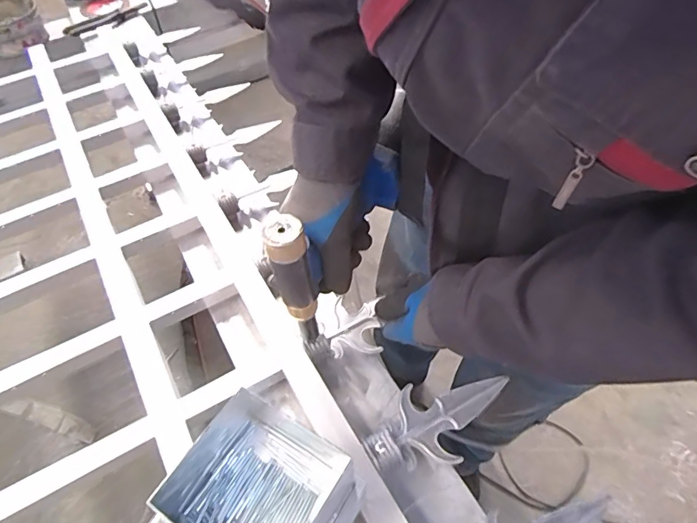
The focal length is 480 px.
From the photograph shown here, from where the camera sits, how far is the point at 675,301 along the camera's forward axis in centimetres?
31.7

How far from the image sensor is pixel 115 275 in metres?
0.593

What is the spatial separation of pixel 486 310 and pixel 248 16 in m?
1.228

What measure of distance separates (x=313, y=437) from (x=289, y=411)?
0.120 metres

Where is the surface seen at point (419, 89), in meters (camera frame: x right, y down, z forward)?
(0.036, -0.089, 0.251)

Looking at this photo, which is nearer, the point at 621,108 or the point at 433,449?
the point at 621,108

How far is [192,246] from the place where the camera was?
0.672m

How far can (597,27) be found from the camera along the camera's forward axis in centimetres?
16.6

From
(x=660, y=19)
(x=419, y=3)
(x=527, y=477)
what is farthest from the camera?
(x=527, y=477)

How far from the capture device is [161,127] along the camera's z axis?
0.793m

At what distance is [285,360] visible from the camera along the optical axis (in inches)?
21.50

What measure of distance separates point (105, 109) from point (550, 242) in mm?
789

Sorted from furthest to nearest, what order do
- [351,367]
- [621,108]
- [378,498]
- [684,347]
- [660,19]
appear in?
1. [351,367]
2. [378,498]
3. [684,347]
4. [621,108]
5. [660,19]

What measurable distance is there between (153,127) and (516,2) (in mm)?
736

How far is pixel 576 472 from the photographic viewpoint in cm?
105.9

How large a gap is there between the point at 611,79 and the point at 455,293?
297 millimetres

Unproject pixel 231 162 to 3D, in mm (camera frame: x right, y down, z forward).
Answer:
(-194, -163, 776)

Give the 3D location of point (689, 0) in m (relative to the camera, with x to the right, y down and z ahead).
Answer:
(0.103, -0.079, 0.151)

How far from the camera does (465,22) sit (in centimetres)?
20.3

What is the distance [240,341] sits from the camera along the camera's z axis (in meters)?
0.568

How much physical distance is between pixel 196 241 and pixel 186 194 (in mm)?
103

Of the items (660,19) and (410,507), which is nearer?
(660,19)

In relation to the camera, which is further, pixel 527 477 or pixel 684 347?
pixel 527 477
